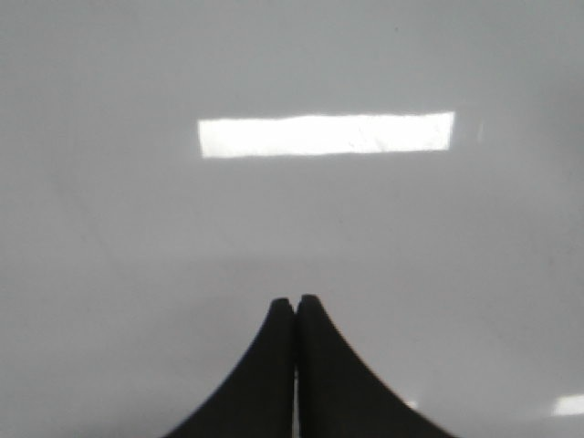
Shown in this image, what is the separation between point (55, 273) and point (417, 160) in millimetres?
165

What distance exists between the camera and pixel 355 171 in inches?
7.96

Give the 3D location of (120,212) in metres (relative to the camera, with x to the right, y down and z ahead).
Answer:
(-0.077, 0.001, 0.197)

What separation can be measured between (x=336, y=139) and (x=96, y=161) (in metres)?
0.11

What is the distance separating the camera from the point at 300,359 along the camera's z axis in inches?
3.53

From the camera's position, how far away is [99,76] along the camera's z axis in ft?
0.71

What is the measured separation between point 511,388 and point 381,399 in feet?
0.43

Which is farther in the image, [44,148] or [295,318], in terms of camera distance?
[44,148]

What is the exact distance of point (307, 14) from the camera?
0.23 m

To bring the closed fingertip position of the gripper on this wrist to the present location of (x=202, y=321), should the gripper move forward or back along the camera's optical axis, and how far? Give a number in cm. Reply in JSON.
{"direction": "forward", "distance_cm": 6.6}

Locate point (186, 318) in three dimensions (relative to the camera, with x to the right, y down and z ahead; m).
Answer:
(-0.045, 0.045, 0.184)

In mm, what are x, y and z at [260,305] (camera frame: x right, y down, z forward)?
(-15, 40, 185)

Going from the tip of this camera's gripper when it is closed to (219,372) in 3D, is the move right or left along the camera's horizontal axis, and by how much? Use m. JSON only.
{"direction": "left", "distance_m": 0.031}

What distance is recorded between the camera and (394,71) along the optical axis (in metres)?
0.22

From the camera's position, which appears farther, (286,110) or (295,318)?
(286,110)

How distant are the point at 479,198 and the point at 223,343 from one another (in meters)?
0.13

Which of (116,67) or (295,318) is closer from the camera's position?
(295,318)

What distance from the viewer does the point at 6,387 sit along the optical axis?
0.586 ft

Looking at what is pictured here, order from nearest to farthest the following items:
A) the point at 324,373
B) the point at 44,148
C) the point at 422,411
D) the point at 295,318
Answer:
the point at 324,373
the point at 295,318
the point at 422,411
the point at 44,148

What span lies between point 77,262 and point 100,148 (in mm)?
53

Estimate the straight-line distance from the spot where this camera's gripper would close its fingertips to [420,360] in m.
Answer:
0.08

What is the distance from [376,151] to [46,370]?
6.53 inches

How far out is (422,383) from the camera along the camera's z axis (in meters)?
0.17

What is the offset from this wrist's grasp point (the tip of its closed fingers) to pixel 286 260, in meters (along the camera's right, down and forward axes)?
(-0.005, -0.010, 0.073)

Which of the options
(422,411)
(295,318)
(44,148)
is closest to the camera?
(295,318)

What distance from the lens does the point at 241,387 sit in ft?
0.24

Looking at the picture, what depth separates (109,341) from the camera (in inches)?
7.16
